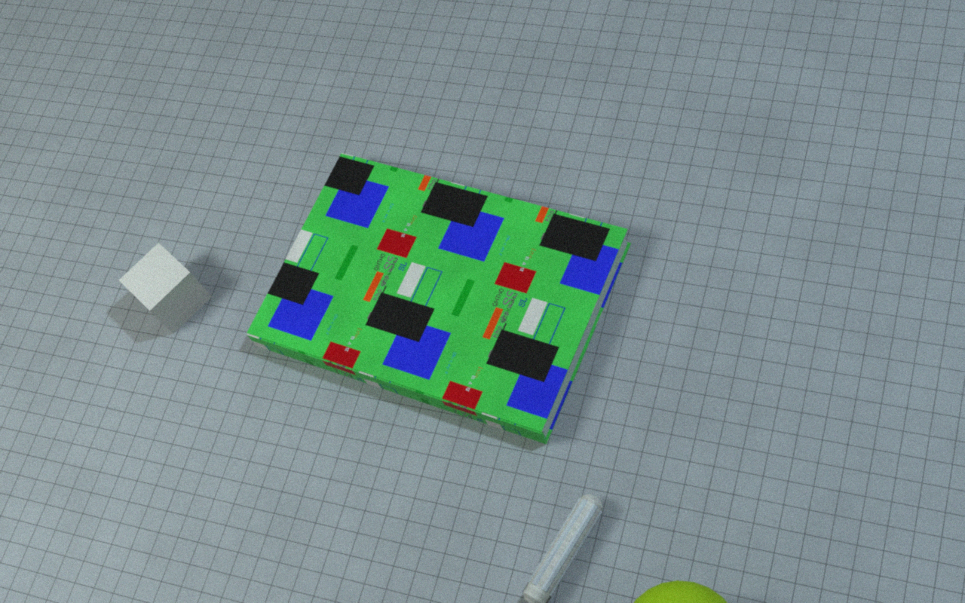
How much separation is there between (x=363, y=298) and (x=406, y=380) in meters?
0.07

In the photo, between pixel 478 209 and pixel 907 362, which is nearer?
pixel 907 362

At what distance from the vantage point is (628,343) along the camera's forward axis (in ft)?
2.72

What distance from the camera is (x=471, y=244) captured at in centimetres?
86.5

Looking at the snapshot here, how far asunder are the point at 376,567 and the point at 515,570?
0.09m

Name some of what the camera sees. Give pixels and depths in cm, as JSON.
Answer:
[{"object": "book", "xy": [443, 294], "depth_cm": 85.3}]

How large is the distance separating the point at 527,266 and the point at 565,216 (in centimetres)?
4.4

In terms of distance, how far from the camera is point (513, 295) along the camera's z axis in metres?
0.84

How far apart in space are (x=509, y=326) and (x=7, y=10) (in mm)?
565

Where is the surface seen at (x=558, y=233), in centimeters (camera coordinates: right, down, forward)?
(5.1, -4.6, 85.4)

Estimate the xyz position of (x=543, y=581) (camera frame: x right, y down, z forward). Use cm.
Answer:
(3.6, 16.6, 75.7)

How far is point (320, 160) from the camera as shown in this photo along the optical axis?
0.95 meters

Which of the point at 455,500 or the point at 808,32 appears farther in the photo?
the point at 808,32

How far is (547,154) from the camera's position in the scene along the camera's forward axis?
90.8 cm

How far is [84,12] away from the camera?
3.522 ft

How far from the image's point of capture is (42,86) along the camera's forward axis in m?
1.05

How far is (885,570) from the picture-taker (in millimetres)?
732

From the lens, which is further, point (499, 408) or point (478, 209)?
point (478, 209)
